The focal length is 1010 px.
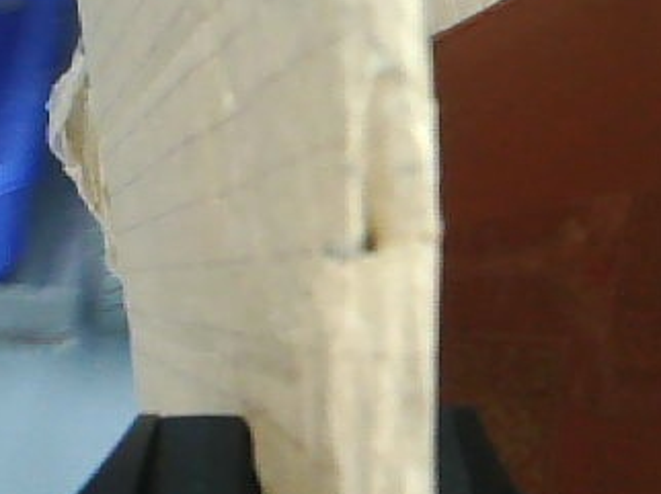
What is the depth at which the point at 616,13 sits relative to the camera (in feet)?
0.597

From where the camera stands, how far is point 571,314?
200 millimetres

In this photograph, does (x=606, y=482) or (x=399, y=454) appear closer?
(x=399, y=454)

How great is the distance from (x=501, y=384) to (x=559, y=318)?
1.18 inches

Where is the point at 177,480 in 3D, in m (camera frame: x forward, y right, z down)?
(0.097, -0.014, 0.022)

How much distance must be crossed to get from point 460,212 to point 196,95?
13.1 centimetres

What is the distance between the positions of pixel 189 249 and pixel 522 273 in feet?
0.314

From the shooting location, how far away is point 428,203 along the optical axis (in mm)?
85

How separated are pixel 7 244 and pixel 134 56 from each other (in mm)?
820

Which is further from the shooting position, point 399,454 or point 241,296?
point 241,296

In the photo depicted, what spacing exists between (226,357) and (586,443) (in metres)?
0.100

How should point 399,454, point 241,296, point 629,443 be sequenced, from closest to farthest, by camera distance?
point 399,454
point 241,296
point 629,443

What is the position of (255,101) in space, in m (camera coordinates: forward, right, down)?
(0.109, -0.008, -0.016)

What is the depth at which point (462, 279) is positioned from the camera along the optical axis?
0.248 m

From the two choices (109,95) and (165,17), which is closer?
(165,17)

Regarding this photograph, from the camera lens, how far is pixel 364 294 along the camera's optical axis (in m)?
0.086

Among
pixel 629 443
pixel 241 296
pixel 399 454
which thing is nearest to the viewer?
pixel 399 454

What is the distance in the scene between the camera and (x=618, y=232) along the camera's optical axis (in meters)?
0.183

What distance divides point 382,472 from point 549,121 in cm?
13.8

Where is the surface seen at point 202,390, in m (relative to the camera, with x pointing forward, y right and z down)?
(0.135, -0.017, 0.019)

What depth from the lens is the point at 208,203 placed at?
0.429 feet

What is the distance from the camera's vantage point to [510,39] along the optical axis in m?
0.225

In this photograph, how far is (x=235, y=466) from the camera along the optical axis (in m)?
0.099
